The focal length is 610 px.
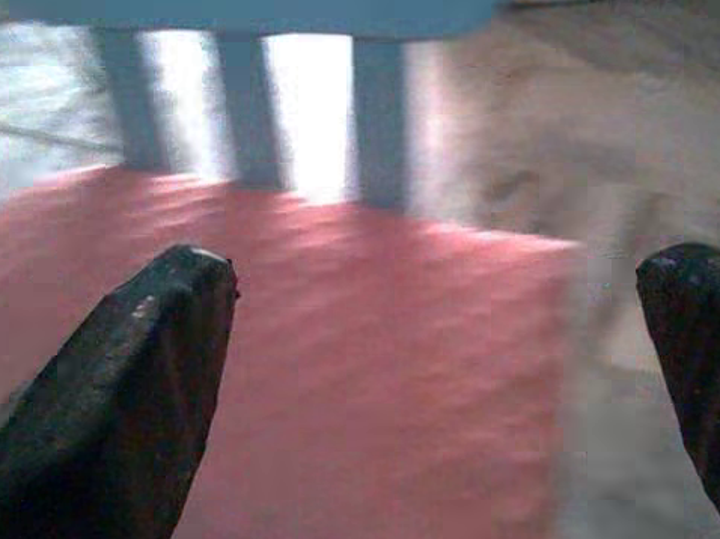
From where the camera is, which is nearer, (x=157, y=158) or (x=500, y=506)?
(x=500, y=506)

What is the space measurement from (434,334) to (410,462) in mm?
64

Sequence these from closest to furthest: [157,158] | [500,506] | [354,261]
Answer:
[500,506] → [354,261] → [157,158]

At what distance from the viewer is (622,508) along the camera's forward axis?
0.576m

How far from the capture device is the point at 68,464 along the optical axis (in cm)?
5.8

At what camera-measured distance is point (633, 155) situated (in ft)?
2.843

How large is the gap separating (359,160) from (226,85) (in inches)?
3.78

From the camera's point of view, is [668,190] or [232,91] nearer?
[232,91]

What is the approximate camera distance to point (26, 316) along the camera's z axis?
1.136ft

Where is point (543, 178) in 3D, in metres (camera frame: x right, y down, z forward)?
(0.265, -0.131, 0.860)

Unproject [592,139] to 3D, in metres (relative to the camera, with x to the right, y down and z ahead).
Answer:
(0.354, -0.198, 0.897)

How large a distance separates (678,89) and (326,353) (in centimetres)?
89.5

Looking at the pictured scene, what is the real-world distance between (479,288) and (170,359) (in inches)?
10.53

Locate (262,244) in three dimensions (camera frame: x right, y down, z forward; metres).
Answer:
(-0.055, -0.014, 0.349)

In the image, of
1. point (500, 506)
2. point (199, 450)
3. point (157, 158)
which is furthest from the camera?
point (157, 158)

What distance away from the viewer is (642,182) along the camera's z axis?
835 mm

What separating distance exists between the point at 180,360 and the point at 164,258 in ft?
0.060

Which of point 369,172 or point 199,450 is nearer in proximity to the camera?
point 199,450

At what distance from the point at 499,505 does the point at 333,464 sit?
0.246ft

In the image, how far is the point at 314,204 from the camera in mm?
379

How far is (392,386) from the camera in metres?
0.295

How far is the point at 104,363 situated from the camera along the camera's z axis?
0.217 ft

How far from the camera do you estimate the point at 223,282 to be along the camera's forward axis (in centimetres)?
9.4
